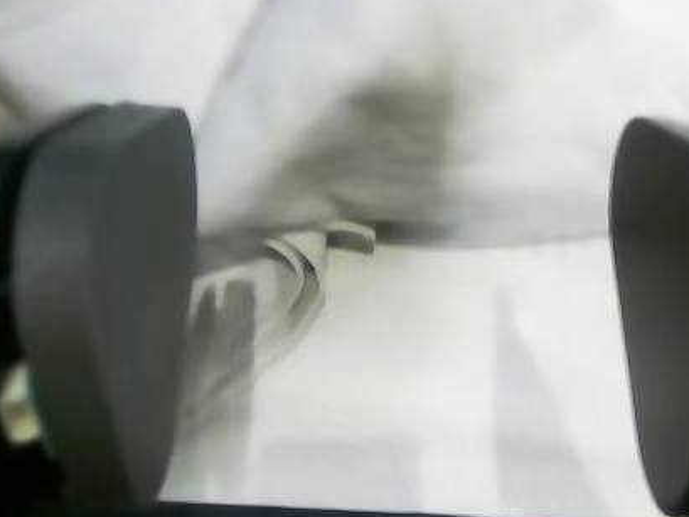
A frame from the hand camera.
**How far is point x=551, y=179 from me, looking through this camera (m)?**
about 0.175 m

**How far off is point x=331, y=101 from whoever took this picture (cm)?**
about 16.4 cm

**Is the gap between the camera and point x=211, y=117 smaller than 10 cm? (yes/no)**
no

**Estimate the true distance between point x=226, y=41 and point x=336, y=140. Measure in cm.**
about 3.7 cm

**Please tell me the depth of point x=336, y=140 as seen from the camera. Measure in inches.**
about 6.6 in

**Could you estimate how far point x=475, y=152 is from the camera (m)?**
about 0.170 m

